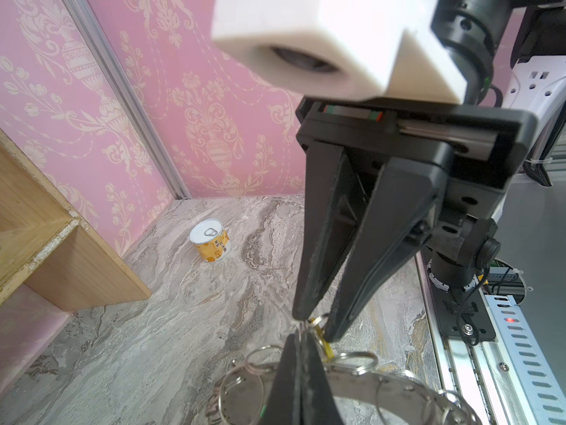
Compared with pixel column 431, row 177, pixel column 548, row 235 is farther from the lens by 32.2cm.
The distance from the camera to pixel column 96, row 191 is 63.2cm.
From where the picture was taken, pixel column 278, row 323 is about 42.0cm away.
In the comparison between pixel column 344, row 129 and pixel column 195, row 69, the closer to the camera is pixel column 344, row 129.
Pixel column 344, row 129 lies at a distance from pixel column 96, row 191 of about 71.8cm.
The estimated depth of pixel column 259, row 273 from the camera is 51.3cm.
